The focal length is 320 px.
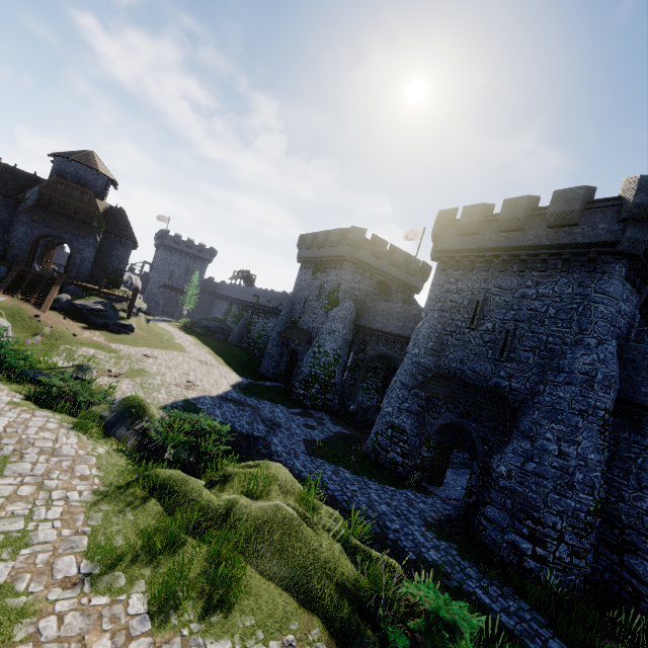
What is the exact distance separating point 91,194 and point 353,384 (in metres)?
31.7

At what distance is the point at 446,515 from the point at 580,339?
10420 millimetres

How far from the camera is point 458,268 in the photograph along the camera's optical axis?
20.6 meters

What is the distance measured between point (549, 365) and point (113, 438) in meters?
17.9

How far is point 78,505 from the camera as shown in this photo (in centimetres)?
619

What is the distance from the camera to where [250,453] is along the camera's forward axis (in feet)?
53.4

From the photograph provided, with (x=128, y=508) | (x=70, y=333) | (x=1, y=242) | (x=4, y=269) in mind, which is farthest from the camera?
(x=1, y=242)

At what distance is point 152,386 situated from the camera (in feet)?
67.4

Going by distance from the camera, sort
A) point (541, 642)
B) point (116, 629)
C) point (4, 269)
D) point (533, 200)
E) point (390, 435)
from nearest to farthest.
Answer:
1. point (116, 629)
2. point (541, 642)
3. point (533, 200)
4. point (390, 435)
5. point (4, 269)

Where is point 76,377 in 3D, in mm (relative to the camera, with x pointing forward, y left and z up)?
(12008, 9175, -1970)

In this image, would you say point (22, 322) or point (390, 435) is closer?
point (390, 435)

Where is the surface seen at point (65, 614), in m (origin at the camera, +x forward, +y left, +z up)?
(4.29, 3.43, -3.84)

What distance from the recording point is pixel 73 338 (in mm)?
24562

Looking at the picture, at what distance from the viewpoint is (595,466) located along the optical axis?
514 inches

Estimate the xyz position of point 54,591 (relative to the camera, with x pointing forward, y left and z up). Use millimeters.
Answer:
(4523, 3767, -3739)

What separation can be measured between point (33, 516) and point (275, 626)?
179 inches

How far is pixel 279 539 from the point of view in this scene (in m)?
6.56

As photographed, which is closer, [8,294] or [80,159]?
[8,294]

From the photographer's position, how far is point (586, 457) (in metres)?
13.2

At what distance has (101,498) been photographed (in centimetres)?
656

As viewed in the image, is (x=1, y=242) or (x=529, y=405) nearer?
(x=529, y=405)

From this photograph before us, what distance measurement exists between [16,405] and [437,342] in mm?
19551

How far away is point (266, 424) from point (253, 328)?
3386cm
